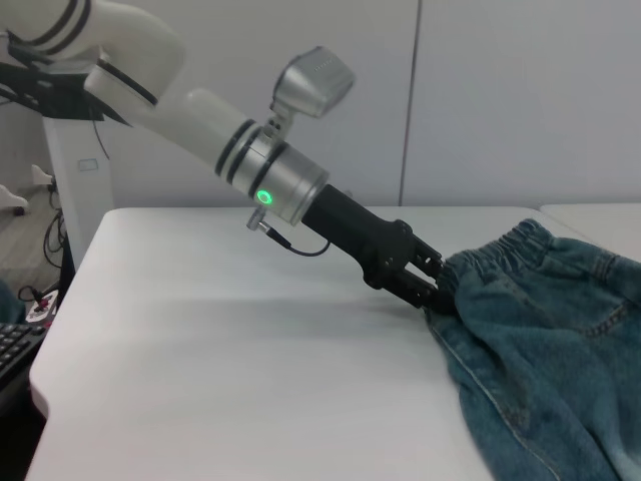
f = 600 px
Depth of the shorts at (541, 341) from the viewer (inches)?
18.1 in

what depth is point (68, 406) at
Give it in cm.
40.6 cm

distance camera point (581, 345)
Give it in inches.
17.9 in

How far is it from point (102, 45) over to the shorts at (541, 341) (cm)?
38.7 cm

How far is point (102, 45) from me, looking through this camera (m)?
0.436 m

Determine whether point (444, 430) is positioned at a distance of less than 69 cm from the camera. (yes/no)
Yes

